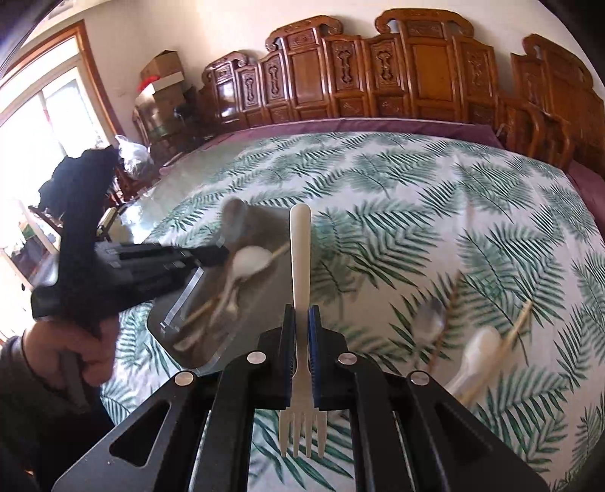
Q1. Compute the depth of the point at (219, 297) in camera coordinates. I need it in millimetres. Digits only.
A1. 268

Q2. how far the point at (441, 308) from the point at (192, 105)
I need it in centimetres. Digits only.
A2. 219.7

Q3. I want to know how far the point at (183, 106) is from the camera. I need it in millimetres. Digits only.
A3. 1362

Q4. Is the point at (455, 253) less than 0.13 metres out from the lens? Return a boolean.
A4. false

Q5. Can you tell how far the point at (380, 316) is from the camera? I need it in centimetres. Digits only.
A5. 20.8

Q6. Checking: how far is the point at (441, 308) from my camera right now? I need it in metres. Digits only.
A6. 0.193

